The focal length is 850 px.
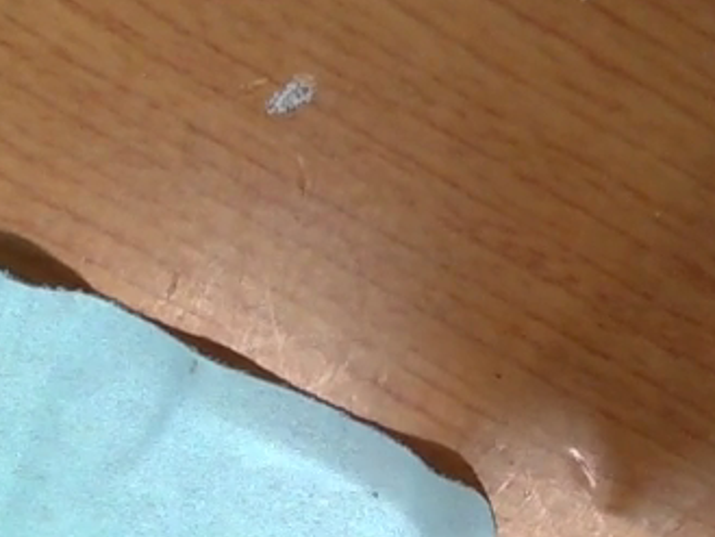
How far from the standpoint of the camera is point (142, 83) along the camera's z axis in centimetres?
10.1

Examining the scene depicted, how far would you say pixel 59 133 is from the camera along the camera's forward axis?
0.105 m

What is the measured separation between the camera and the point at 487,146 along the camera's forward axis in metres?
0.093

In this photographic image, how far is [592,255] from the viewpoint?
9.4 centimetres

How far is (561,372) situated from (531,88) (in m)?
0.033

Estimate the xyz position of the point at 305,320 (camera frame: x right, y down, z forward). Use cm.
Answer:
(-0.6, 0.6, 10.5)

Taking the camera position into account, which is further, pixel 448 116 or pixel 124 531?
pixel 124 531

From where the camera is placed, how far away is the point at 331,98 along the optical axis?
9.6 cm

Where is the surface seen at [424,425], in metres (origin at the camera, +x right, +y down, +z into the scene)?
(0.008, 0.019, 0.105)

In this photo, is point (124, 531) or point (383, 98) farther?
point (124, 531)

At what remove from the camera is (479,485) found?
106mm

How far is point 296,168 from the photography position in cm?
9.9

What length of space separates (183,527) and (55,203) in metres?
0.045

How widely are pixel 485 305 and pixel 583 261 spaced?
0.041 feet

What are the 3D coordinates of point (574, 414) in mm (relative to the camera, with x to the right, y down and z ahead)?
(26, 18, 100)

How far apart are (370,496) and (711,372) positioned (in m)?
0.046

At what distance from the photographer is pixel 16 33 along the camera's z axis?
10.3 centimetres

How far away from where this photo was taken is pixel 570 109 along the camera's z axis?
90mm

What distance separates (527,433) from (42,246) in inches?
2.49

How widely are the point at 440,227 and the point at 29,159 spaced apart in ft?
0.161

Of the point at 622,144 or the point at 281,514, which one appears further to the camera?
the point at 281,514
